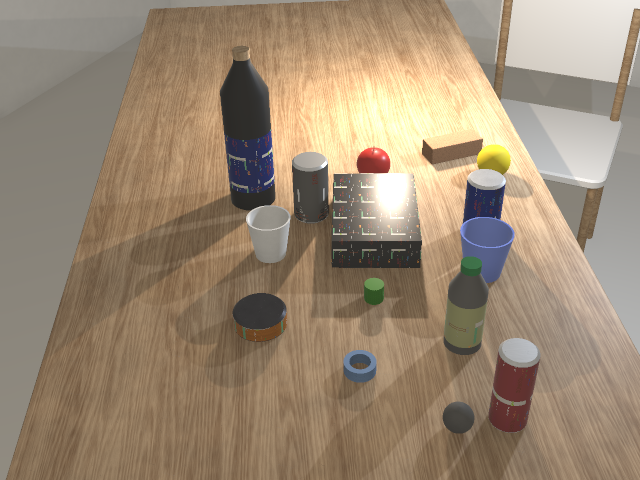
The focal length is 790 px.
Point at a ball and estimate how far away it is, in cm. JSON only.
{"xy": [458, 417], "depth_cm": 105.4}
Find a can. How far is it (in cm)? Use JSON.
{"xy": [513, 384], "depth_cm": 102.0}
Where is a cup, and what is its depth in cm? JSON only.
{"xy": [487, 236], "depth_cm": 136.0}
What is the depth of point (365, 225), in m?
1.380
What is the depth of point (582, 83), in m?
3.769
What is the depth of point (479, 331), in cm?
118.1
